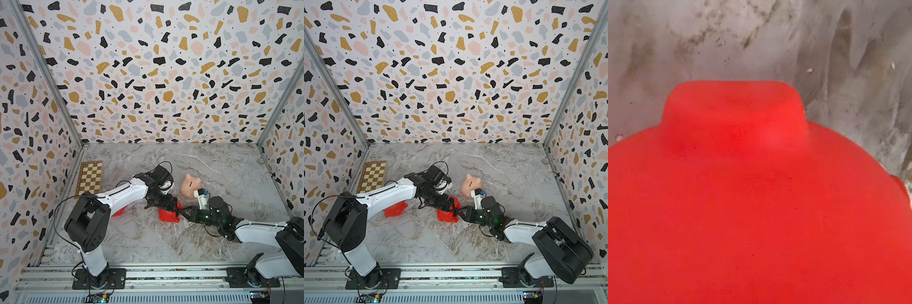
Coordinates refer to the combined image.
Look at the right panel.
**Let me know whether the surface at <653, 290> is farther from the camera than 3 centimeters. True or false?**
true

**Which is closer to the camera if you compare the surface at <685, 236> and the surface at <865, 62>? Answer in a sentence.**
Of the surface at <685, 236> and the surface at <865, 62>, nearest the camera position is the surface at <685, 236>.

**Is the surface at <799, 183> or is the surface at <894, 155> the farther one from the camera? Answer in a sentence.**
In terms of distance to the camera, between the surface at <799, 183> and the surface at <894, 155> the larger belongs to the surface at <894, 155>.

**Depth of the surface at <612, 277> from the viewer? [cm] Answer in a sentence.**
From where the picture was taken, the surface at <612, 277> is about 6.4 centimeters away.

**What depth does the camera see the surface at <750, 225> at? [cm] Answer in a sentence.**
In camera coordinates, the surface at <750, 225> has a depth of 6.8 centimeters.

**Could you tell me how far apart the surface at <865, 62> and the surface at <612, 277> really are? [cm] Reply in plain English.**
Straight-line distance, the surface at <865, 62> to the surface at <612, 277>: 13.9 centimeters.

